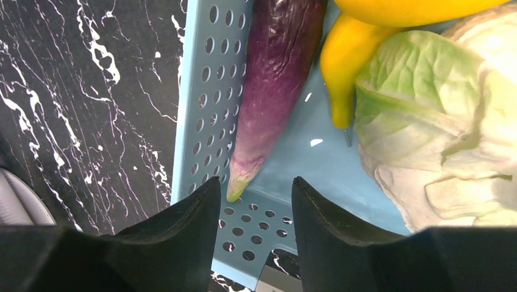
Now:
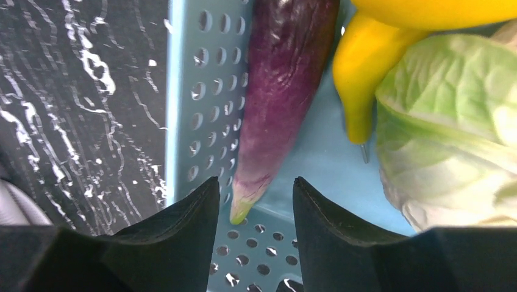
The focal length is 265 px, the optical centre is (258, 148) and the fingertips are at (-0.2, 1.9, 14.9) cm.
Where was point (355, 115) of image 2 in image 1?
[339, 101]
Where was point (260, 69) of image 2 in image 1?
[258, 59]
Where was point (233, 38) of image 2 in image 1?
[236, 31]
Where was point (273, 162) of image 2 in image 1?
[267, 143]
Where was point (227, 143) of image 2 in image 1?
[227, 125]
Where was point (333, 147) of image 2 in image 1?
[320, 132]
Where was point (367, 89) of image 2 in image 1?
[349, 79]
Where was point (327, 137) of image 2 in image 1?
[315, 123]
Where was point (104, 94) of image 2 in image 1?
[110, 83]
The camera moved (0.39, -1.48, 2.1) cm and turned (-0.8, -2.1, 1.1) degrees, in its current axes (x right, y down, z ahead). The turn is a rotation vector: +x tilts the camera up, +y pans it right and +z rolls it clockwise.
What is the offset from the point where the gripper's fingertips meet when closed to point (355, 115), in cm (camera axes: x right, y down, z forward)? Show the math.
In image 1: (339, 101)
Lens distortion: small
With the camera's turn undone = (339, 101) rotated by (0.8, 2.1, -1.1) degrees = (349, 95)
Parallax in y = 95 - 115 = -20 px
Pixels from centre = 95 - 148 = -53 px
Depth = (focal length * move down - pixels from centre * move ahead) / parallax = (265 * (-1.48) - (-53) * 2.1) / (-20) = (-392.2 - (-111.3)) / (-20) = -280.9 / (-20) = 14.0 cm
Right of the camera = (x - centre x) * depth / focal length = (355 - 258) * 14.0 / 265 = 5.1 cm
Down from the camera = (y - centre y) * depth / focal length = (115 - 148) * 14.0 / 265 = -1.7 cm
From the fingertips = (right, down, depth) - fingertips = (5.1, -1.7, 14.0) - (-0.2, 1.9, 14.9) = (5.3, -3.6, -0.9) cm
Would the fingertips close on that exact spot? no
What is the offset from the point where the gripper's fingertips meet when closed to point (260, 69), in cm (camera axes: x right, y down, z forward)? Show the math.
In image 1: (258, 59)
Lens distortion: small
With the camera's turn undone = (258, 59) rotated by (0.8, 2.1, -1.1) degrees = (266, 55)
Parallax in y = 55 - 69 = -14 px
Pixels from centre = 55 - 148 = -93 px
Depth = (focal length * move down - pixels from centre * move ahead) / parallax = (265 * (-1.48) - (-93) * 2.1) / (-14) = (-392.2 - (-195.3)) / (-14) = -196.9 / (-14) = 14.1 cm
Right of the camera = (x - centre x) * depth / focal length = (260 - 258) * 14.1 / 265 = 0.1 cm
Down from the camera = (y - centre y) * depth / focal length = (69 - 148) * 14.1 / 265 = -4.2 cm
From the fingertips = (right, down, depth) - fingertips = (0.1, -4.2, 14.1) - (-0.2, 1.9, 14.9) = (0.3, -6.1, -0.8) cm
Would the fingertips close on that exact spot? no
